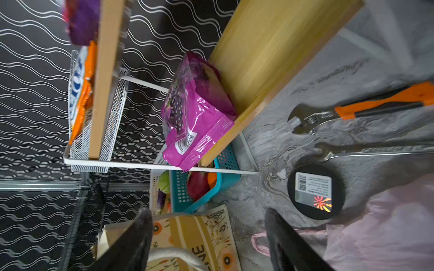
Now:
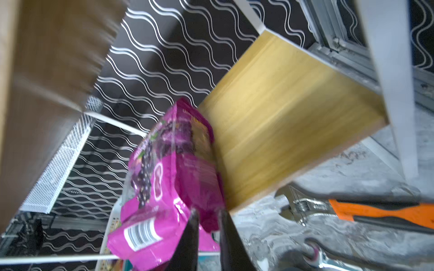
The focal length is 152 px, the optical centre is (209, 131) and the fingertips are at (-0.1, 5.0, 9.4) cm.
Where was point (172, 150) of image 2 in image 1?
[191, 79]
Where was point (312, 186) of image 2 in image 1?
[320, 103]
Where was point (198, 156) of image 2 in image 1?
[210, 82]
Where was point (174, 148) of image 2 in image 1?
[192, 77]
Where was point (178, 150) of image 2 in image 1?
[195, 78]
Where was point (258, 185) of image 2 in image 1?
[268, 89]
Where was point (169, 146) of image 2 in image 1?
[188, 79]
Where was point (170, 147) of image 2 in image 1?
[189, 79]
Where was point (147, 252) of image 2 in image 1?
[192, 151]
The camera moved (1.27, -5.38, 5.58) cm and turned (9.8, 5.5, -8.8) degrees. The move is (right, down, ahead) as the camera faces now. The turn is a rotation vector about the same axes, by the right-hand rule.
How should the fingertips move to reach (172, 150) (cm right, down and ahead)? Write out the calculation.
Same point in image 1: (191, 79)
Lens distortion: small, but non-square pixels can throw off triangulation
Depth by eye ~ 16.2 cm
Right of the camera = (x - centre x) * depth / focal length = (172 - 209) * 16.2 / 152 = -3.9 cm
Down from the camera = (y - centre y) * depth / focal length = (150 - 131) * 16.2 / 152 = 2.0 cm
From the fingertips = (right, down, depth) - fingertips = (-3.9, 2.0, 16.2) - (-0.1, 5.0, 9.4) = (-3.8, -3.0, 6.8) cm
Between the fingers? no
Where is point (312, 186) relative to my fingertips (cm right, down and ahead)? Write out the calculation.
Same point in image 1: (320, 103)
Lens distortion: small, but non-square pixels can throw off triangulation
Depth by eye ~ 24.9 cm
Right of the camera ~ 16.9 cm
Down from the camera ~ 8.5 cm
From the fingertips = (right, down, depth) - fingertips = (16.9, 8.5, 24.9) - (-0.1, 5.0, 9.4) = (17.0, 3.5, 15.5) cm
Between the fingers? no
